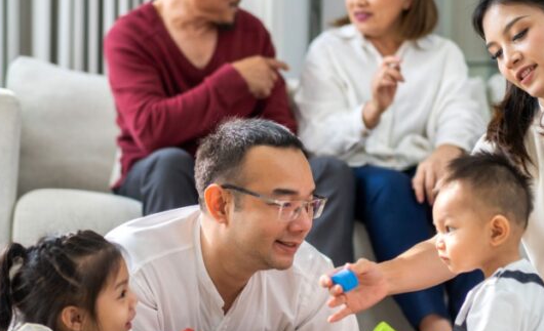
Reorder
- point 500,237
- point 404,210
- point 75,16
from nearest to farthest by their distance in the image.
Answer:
point 500,237 < point 404,210 < point 75,16

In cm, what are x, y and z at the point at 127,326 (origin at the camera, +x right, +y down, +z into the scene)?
(-22, 24, 176)

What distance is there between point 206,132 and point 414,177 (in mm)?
550

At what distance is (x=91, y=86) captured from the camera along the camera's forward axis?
3.60 meters

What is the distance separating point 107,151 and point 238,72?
647 mm

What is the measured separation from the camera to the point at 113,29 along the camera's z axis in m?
3.25

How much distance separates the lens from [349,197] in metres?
2.96

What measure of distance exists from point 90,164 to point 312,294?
4.92 feet

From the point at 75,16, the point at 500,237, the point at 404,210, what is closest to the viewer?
the point at 500,237

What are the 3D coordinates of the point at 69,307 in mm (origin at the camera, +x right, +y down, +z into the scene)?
(-304, 214, 1754)

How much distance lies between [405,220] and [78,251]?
1.34 meters

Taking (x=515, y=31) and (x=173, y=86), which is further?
(x=173, y=86)

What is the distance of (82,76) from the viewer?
3.65 meters

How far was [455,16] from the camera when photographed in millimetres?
6299

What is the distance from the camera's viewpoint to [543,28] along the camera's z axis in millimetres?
1957

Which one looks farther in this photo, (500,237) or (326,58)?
(326,58)

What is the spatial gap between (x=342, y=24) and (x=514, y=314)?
77.9 inches

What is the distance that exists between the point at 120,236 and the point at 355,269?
41 cm

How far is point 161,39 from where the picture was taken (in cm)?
323

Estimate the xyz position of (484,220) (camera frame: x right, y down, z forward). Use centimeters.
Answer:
(31, 8, 171)

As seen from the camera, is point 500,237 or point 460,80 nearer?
point 500,237

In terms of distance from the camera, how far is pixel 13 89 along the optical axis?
352 centimetres

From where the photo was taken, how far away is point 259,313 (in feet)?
6.84
